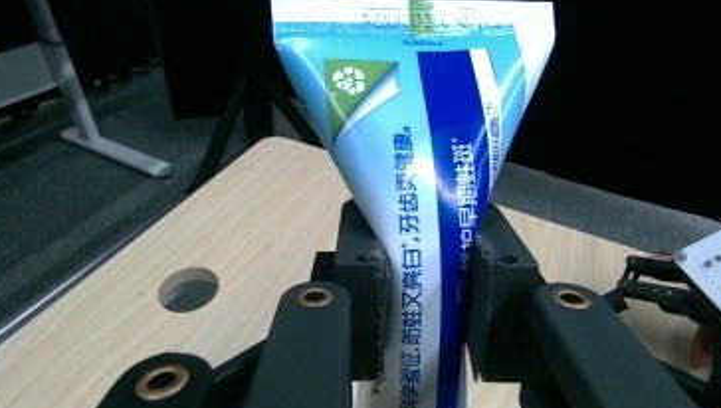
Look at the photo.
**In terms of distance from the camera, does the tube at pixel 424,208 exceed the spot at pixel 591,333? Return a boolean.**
True

